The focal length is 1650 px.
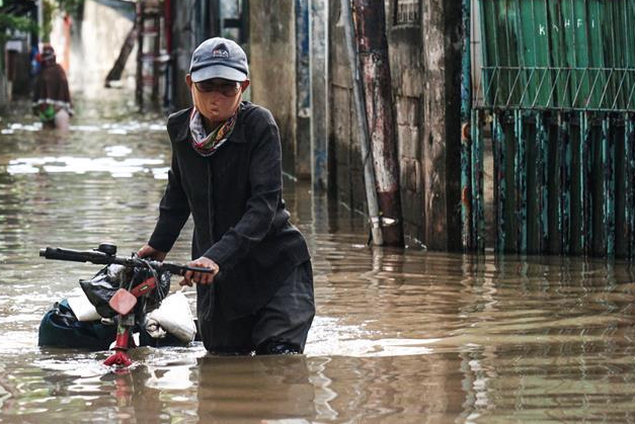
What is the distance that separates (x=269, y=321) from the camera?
261 inches

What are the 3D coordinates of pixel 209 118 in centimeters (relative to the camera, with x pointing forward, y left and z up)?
(637, 42, 36)

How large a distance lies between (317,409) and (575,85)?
501 cm

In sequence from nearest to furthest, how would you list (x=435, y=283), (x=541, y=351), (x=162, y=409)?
(x=162, y=409), (x=541, y=351), (x=435, y=283)

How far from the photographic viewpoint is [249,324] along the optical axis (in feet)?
22.1

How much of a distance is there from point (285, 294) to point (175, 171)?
0.70 metres

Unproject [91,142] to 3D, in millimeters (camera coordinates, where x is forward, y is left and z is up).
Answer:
(23970, 3281, 1016)

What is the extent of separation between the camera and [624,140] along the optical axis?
10.2m

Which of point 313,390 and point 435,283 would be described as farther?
point 435,283

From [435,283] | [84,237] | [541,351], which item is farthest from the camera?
[84,237]

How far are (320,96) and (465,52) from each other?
5603 mm

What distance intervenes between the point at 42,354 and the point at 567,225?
14.5 feet

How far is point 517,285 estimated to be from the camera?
30.3 feet

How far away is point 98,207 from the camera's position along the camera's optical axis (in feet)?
46.4

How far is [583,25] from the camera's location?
10225 millimetres

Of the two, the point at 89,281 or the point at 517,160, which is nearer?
the point at 89,281

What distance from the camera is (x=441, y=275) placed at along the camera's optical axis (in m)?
9.80

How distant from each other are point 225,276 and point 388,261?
4.08 meters

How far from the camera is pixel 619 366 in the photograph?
6.65 meters

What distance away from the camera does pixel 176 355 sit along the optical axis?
23.0 feet

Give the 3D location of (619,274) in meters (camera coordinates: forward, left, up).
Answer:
(9.53, -1.73, -0.36)

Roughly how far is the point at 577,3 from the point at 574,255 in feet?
5.16

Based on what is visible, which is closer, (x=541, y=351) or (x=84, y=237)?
(x=541, y=351)
